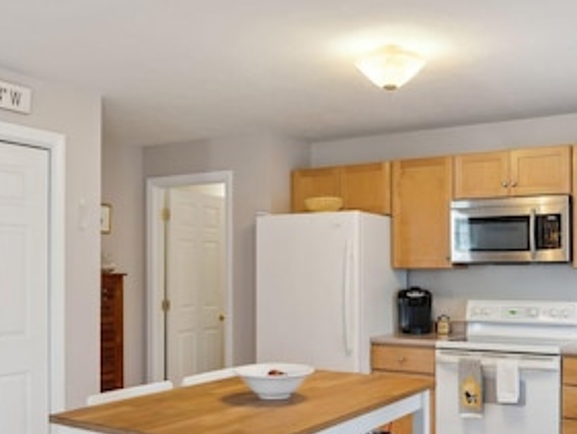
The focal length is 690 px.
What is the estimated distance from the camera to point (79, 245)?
12.8 ft

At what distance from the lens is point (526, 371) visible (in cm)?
370

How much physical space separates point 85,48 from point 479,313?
282 centimetres

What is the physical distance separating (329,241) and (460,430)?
56.0 inches

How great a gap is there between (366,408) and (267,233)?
8.34 ft

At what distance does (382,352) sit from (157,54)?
223 cm

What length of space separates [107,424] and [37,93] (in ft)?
7.55

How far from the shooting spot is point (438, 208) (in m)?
4.48

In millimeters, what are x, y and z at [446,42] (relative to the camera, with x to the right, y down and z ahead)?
(707, -763, 3088)

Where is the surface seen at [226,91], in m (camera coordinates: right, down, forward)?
(-0.33, -0.69, 3.97)

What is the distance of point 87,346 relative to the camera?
12.9 ft

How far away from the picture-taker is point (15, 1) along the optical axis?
2756mm

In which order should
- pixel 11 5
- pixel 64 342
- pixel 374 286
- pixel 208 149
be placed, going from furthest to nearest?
pixel 208 149, pixel 374 286, pixel 64 342, pixel 11 5

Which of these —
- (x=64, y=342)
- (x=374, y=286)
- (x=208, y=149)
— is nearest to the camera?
(x=64, y=342)

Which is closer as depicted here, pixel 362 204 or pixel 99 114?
pixel 99 114

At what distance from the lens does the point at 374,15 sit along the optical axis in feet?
9.21

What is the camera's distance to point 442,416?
398cm

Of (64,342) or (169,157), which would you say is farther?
(169,157)

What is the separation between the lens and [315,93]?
3.99 metres

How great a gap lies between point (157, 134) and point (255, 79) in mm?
1651

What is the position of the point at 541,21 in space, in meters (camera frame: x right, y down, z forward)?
(1.03, -0.78, 2.82)

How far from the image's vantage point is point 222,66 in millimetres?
3517

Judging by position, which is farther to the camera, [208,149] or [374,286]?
[208,149]
